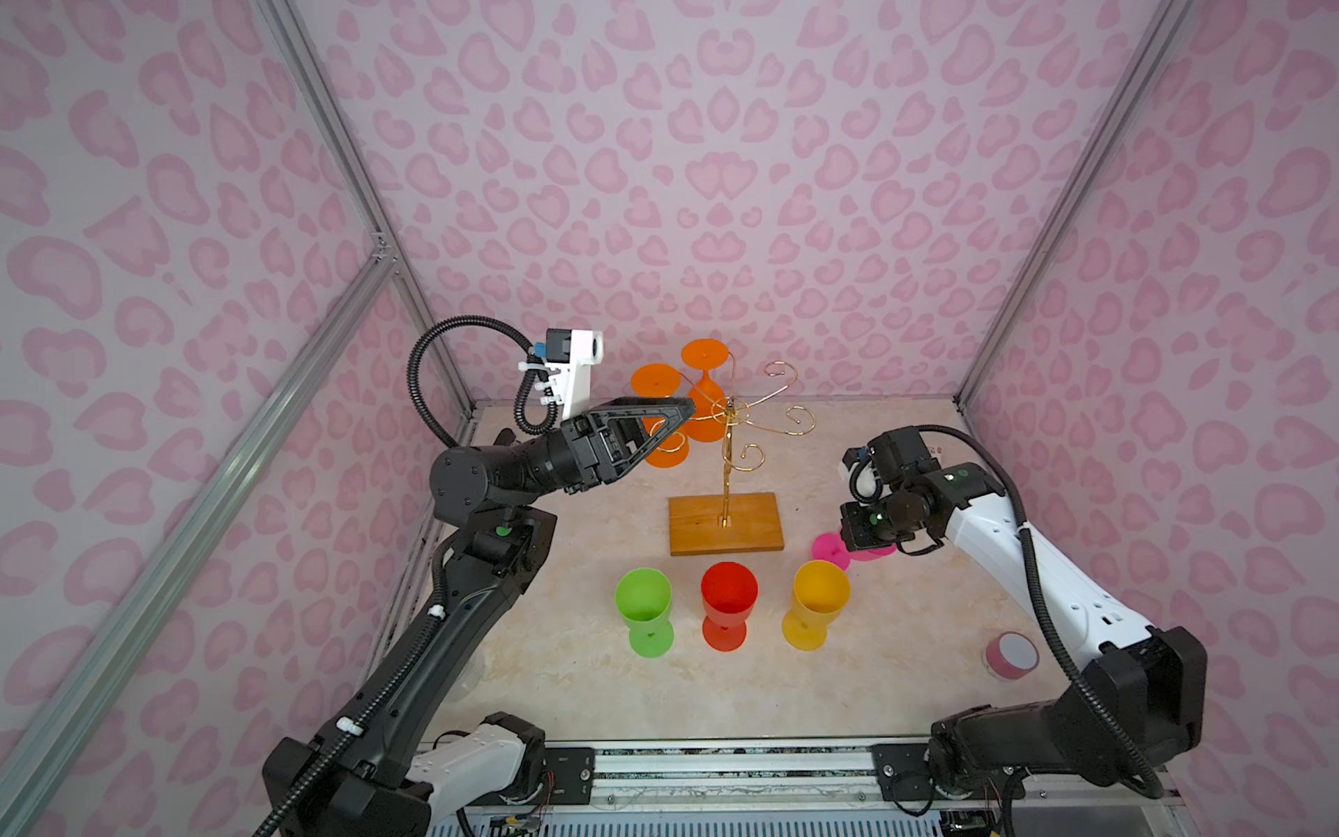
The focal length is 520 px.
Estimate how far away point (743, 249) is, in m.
0.986
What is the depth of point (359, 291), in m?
0.848
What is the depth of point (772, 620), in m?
0.898
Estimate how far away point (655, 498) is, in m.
1.059
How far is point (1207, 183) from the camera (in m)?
0.685
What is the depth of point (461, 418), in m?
1.259
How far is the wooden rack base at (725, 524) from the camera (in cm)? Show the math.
Endpoints: (670, 527), (780, 521)
Real size ≈ 21.5 cm
Size in the image = √((780 - 670)² + (527 - 521)²) = 110 px
Depth = focal length · real size / size in the image = 520 · 21.5 / 110 = 101.6 cm
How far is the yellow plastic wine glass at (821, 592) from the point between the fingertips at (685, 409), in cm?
46.7
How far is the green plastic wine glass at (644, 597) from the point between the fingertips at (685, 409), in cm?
43.1
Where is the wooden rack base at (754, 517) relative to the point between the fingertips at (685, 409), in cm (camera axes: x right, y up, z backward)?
13.0, -17.2, -52.1
